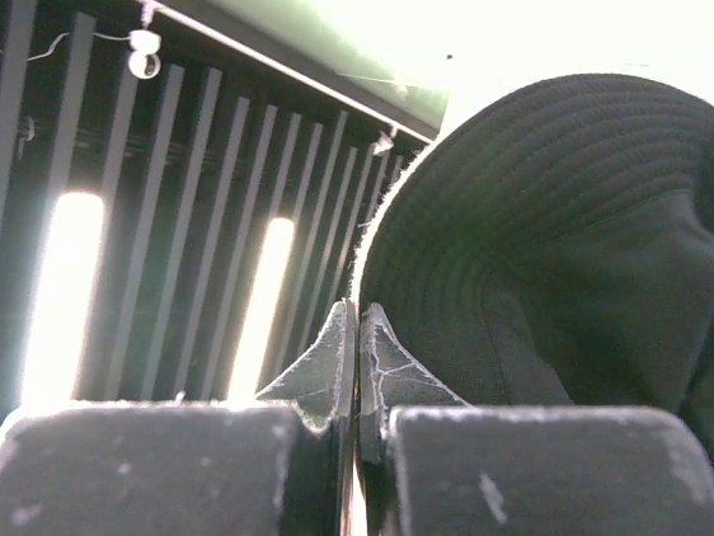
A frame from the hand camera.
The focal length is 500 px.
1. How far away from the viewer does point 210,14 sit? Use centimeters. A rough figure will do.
Looks like 141 cm.
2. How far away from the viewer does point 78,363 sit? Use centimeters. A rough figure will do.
Looks like 166 cm.
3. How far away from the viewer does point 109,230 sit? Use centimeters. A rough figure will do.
Looks like 164 cm.
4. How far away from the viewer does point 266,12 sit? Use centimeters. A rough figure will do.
Looks like 138 cm.
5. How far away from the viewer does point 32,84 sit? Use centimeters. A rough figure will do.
Looks like 132 cm.
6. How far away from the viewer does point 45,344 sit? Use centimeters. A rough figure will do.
Looks like 148 cm.
